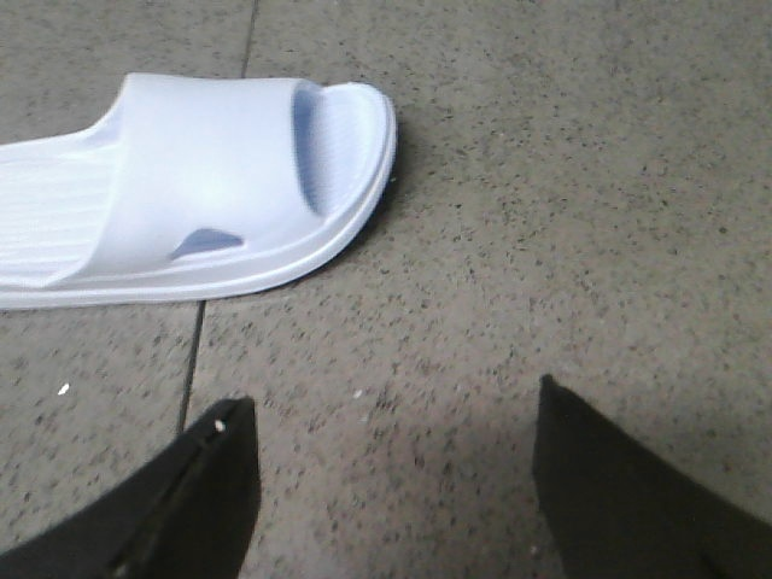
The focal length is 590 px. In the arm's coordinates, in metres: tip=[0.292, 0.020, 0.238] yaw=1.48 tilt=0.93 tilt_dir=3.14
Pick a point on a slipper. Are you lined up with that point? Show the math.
Slipper: at (205, 189)
Spot straight below the gripper: (438, 541)
Error right in the image ≈ -0.091 m
Error up in the image ≈ 0.137 m
Image right, in the arm's axes = (cos(yaw), sin(yaw)) = (cos(1.48), sin(1.48)) = (0.091, 0.996)
Image up, in the arm's axes = (-sin(yaw), cos(yaw)) = (-0.996, 0.091)
Move = error right · image right + error up · image up = -0.091 · (0.091, 0.996) + 0.137 · (-0.996, 0.091) = (-0.145, -0.078) m
New position = tip + move = (0.292, 0.020) + (-0.145, -0.078) = (0.147, -0.058) m
Distance to move = √((-0.145)² + (-0.078)²) = 0.165 m
Lined up (within 0.02 m)? 0.165 ≥ 0.02, so no
